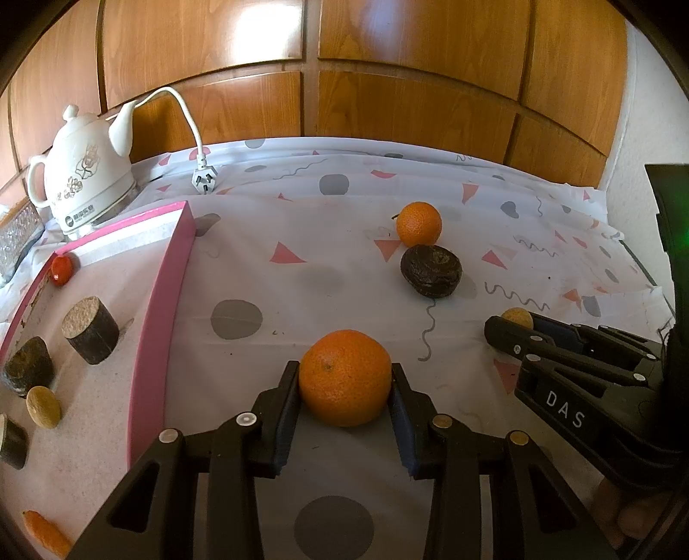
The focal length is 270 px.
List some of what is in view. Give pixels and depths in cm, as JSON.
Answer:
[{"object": "pink-rimmed tray", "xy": [151, 345], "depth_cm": 9.8}]

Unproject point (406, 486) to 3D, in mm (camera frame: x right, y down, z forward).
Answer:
(26, 77, 87)

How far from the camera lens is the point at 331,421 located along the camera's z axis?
0.320 ft

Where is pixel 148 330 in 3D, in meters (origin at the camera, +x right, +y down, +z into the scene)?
(-0.089, 0.014, 0.098)

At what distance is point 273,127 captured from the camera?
0.34 m

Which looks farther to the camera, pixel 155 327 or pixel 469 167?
pixel 469 167

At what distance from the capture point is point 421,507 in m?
0.08

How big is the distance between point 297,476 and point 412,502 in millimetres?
48

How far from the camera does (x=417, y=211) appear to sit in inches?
7.54

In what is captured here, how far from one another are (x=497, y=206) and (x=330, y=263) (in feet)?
0.80

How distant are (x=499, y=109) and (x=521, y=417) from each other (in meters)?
0.49

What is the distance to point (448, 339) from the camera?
0.14 m

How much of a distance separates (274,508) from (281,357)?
0.07 meters

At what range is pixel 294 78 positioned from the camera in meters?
0.28

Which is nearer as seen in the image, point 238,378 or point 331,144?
point 238,378

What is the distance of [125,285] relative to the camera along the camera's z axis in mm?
152

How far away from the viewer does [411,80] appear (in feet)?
0.97

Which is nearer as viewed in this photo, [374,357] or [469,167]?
[374,357]
